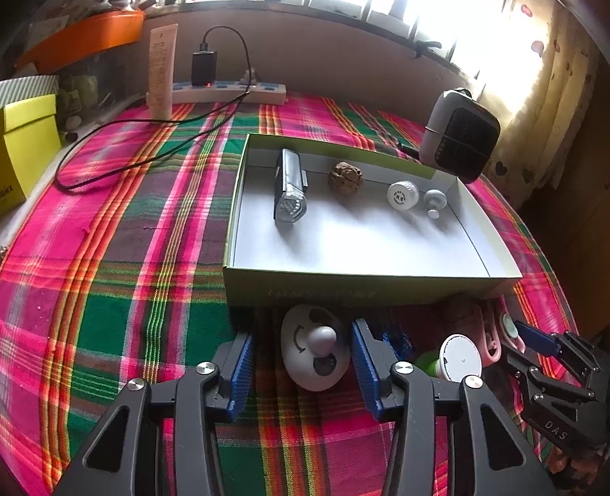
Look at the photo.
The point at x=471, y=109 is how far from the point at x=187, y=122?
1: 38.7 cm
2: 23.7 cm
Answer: 1
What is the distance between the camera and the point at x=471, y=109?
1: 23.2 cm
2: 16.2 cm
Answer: 1
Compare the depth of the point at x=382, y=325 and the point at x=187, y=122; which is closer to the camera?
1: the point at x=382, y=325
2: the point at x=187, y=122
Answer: 1
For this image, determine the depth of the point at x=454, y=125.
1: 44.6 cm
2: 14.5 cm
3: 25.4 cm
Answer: 3
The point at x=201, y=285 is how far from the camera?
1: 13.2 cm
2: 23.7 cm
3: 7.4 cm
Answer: 1
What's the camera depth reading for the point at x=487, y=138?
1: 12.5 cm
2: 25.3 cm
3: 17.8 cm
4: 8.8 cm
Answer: 2
